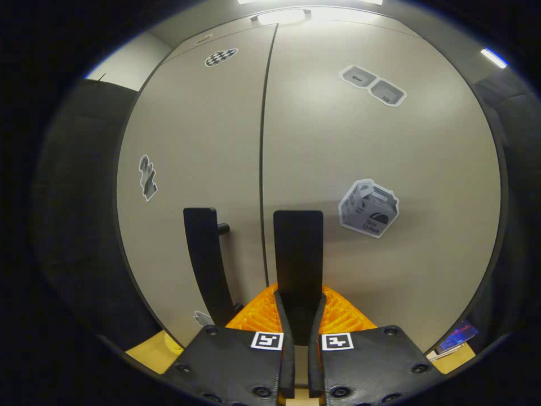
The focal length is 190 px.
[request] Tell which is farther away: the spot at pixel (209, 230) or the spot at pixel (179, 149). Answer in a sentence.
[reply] It's the spot at pixel (179, 149).
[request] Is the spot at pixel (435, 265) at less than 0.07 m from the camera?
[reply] Nope
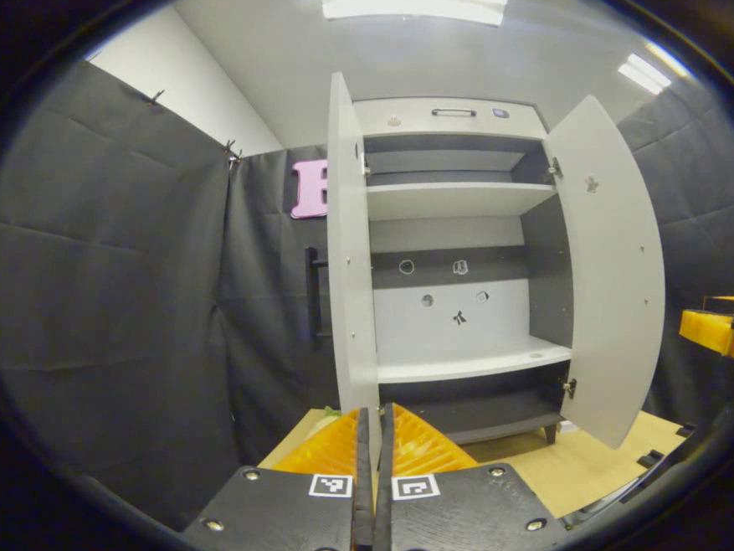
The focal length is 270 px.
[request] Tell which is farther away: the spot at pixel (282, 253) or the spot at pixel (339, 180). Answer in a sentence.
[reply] It's the spot at pixel (282, 253).
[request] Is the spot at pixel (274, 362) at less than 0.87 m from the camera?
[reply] Yep
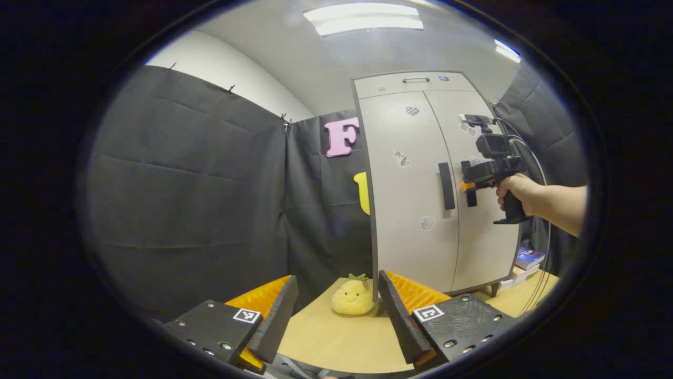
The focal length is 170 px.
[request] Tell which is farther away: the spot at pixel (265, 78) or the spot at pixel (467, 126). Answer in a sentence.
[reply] It's the spot at pixel (265, 78).
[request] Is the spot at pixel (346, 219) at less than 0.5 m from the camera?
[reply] Nope
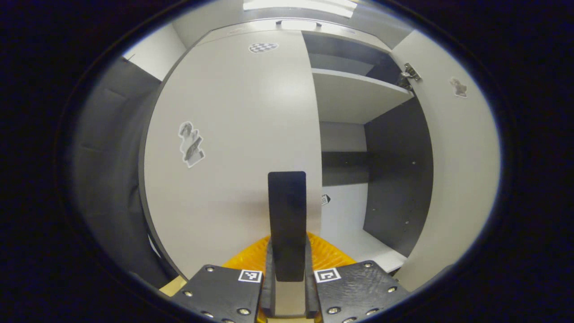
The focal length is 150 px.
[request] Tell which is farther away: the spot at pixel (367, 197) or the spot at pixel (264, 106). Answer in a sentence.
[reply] It's the spot at pixel (367, 197).
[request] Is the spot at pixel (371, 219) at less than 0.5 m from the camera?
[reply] Yep
